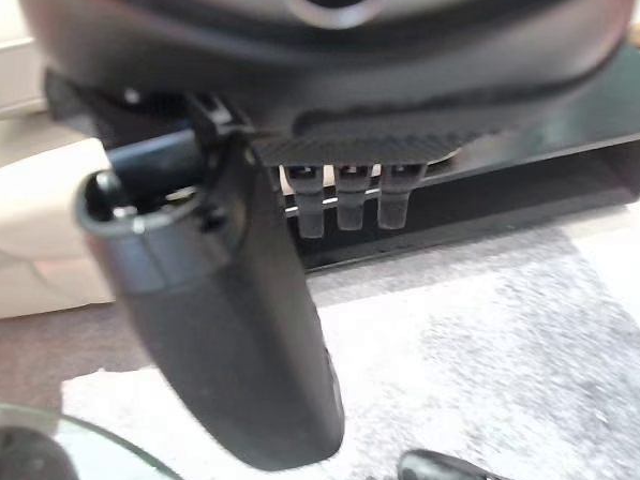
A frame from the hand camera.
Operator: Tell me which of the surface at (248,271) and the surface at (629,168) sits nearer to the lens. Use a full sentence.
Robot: Out of the surface at (248,271) and the surface at (629,168), closest to the camera is the surface at (248,271).
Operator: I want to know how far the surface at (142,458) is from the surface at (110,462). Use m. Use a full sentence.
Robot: The distance of the surface at (142,458) from the surface at (110,462) is about 0.024 meters.
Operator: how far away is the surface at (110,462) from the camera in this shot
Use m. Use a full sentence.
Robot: In camera coordinates, the surface at (110,462) has a depth of 0.210 meters.
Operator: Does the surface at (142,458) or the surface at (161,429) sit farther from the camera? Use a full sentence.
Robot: Between the surface at (142,458) and the surface at (161,429), the object deeper in the scene is the surface at (161,429).
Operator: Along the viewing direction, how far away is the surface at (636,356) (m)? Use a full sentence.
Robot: Looking through the camera, the surface at (636,356) is about 0.467 meters away.
